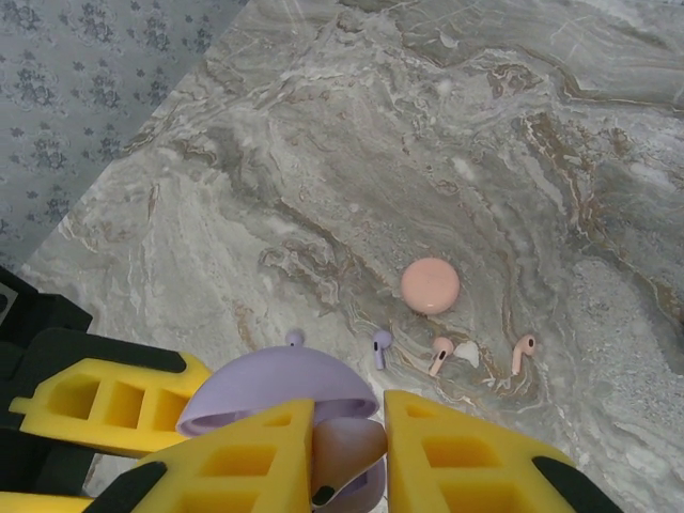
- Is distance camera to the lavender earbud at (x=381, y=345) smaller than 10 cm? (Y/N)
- N
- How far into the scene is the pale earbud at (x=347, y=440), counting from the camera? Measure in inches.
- 3.4 in
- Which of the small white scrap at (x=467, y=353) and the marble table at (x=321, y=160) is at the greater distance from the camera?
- the marble table
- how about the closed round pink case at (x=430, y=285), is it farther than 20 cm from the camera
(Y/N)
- Y
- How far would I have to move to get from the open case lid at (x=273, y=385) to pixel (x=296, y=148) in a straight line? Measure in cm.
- 42.2 cm
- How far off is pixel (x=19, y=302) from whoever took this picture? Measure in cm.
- 13.2 cm
